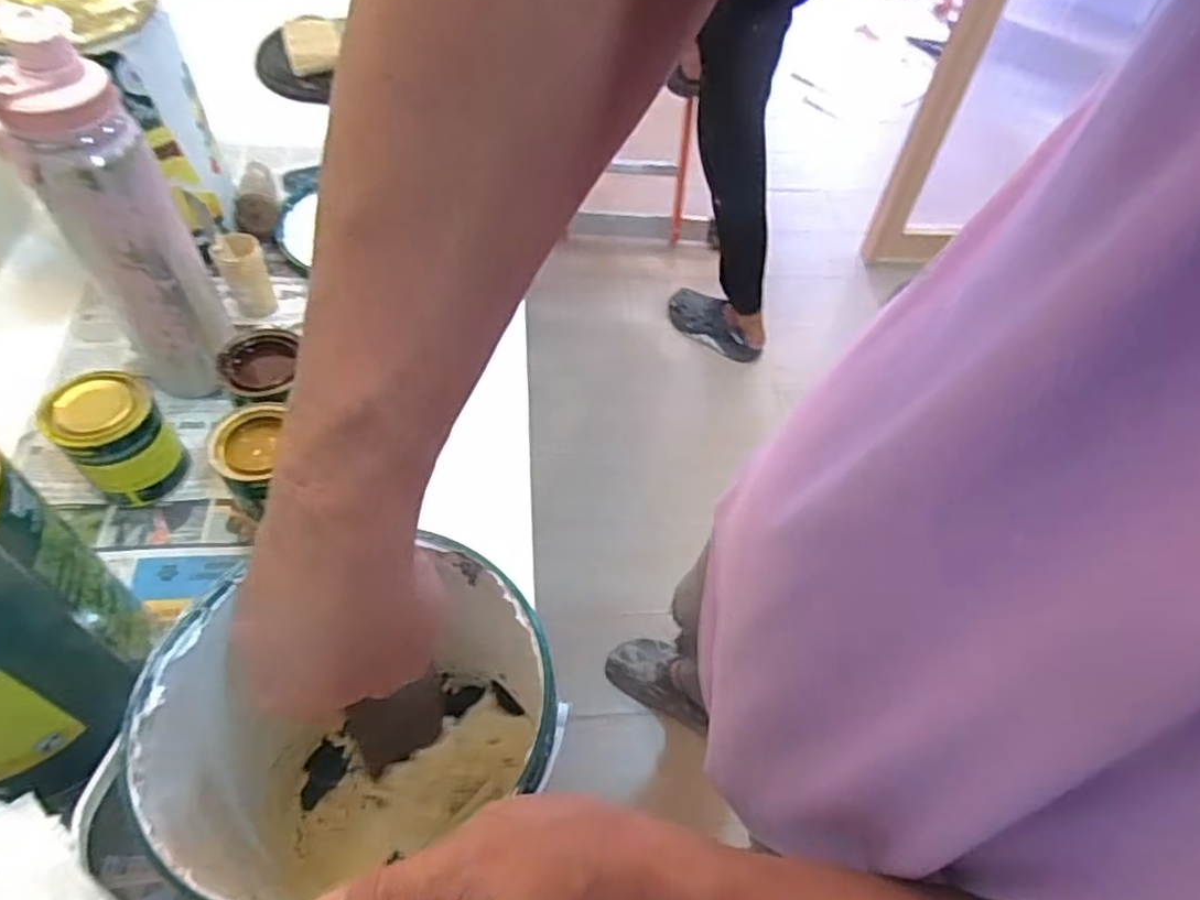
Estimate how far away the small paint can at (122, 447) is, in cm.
57.5
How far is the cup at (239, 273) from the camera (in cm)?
69.5
